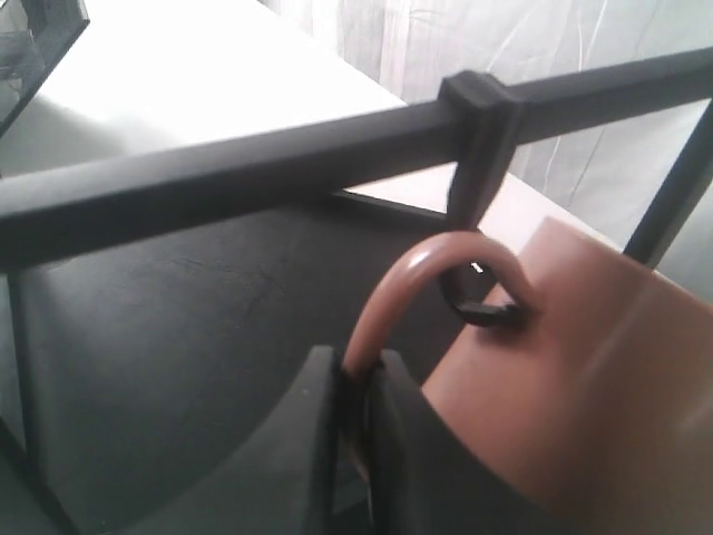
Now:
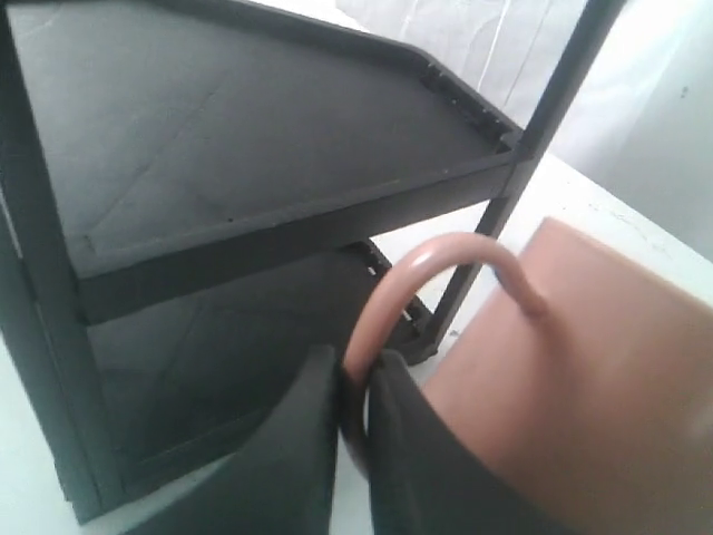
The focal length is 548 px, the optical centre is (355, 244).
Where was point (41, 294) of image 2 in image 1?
out of view
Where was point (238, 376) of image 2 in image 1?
out of view
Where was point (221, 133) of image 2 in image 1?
[256, 359]
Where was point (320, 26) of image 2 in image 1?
[360, 202]
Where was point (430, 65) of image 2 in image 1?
hidden
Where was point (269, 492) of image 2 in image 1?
on the gripper
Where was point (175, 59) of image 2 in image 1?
[219, 264]
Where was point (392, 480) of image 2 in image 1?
on the gripper
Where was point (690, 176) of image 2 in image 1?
out of view
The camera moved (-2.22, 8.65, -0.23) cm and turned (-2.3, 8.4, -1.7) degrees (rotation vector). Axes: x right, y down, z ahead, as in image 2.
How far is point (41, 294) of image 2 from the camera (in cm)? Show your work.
Match in image 1: out of view, so can't triangulate
Estimated depth ≈ 15.5 cm
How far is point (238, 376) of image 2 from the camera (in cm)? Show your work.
Match in image 1: out of view, so can't triangulate
Estimated depth ≈ 32.9 cm
